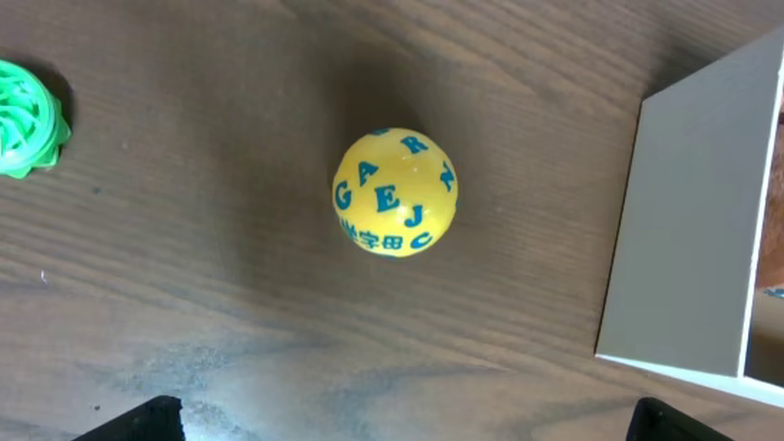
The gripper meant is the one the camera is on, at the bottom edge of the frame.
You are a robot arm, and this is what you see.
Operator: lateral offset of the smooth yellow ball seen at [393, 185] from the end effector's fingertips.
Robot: 0.2 centimetres left
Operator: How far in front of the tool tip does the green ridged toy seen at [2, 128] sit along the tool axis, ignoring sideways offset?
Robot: 14.4 centimetres
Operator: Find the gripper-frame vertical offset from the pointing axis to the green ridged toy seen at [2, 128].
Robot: 3.3 centimetres up
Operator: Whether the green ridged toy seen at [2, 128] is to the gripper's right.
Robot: no
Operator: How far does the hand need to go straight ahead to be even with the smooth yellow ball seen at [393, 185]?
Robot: 13.7 centimetres
